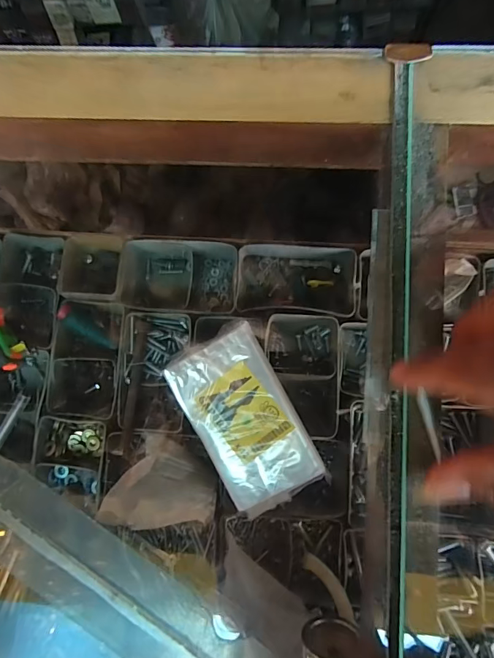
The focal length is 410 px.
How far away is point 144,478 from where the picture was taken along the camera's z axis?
0.292 m

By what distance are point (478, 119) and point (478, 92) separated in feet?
0.043

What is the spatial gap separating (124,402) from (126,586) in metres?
0.175

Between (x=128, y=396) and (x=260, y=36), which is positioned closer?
(x=128, y=396)

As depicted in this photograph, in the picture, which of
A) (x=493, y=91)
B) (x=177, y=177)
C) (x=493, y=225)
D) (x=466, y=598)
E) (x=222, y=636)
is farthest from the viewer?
(x=177, y=177)

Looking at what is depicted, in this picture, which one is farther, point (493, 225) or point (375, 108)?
point (493, 225)

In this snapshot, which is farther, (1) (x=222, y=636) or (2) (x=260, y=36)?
(2) (x=260, y=36)

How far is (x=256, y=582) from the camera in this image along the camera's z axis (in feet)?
0.994

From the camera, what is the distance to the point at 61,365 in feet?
1.157

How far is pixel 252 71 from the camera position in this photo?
20.5cm

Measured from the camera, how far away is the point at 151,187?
4.255 ft

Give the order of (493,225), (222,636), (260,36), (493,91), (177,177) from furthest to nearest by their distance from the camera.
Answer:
(177,177)
(260,36)
(493,225)
(493,91)
(222,636)

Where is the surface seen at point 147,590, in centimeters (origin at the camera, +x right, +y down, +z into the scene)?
(-4.3, 11.3, 17.8)

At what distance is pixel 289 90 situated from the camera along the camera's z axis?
7.91 inches

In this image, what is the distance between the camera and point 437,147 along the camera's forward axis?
195 millimetres

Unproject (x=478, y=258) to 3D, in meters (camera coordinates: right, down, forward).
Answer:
(0.185, -0.057, 0.327)

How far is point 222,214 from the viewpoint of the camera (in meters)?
1.267

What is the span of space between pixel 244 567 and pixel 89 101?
31.9 centimetres

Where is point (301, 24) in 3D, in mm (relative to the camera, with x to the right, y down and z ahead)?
(134, -750, 1010)

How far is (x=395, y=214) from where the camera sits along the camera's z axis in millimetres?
194

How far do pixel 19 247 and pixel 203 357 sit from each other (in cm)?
20.7

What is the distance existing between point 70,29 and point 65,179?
0.369 meters

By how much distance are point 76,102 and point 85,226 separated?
1.128 metres
